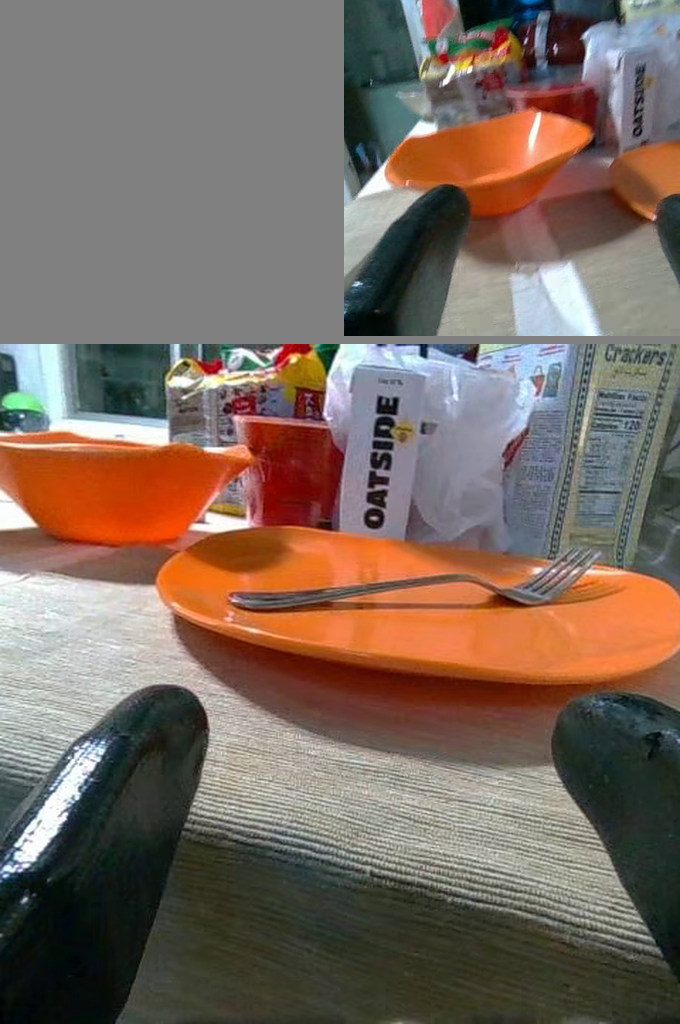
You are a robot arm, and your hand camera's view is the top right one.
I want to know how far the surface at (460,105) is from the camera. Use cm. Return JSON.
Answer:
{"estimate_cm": 50.8}
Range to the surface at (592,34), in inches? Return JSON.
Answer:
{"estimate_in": 16.4}
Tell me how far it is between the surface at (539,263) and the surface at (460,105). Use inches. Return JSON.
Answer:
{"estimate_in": 12.9}
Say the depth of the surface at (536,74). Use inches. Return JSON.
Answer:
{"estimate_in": 20.7}
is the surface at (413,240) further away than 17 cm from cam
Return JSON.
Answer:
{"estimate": false}
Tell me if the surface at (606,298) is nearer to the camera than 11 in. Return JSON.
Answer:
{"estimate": true}
